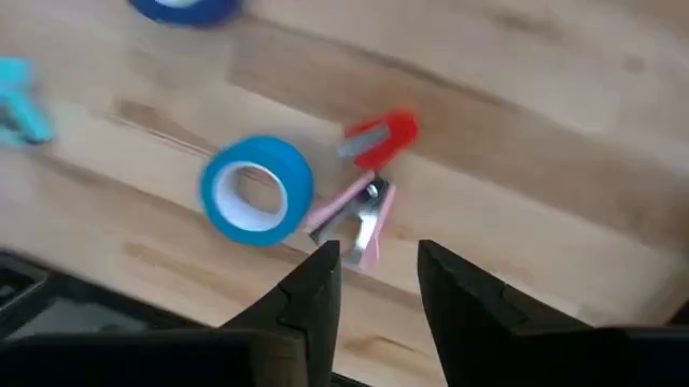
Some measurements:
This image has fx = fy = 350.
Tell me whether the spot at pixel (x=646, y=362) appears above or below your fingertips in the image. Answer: below
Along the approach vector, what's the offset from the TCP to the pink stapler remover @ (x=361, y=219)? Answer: 96 mm
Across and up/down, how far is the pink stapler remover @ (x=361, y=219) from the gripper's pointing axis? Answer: left 5 mm, down 32 mm
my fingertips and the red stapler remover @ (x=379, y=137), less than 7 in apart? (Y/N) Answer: Y
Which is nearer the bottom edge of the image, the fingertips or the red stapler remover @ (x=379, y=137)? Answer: the fingertips
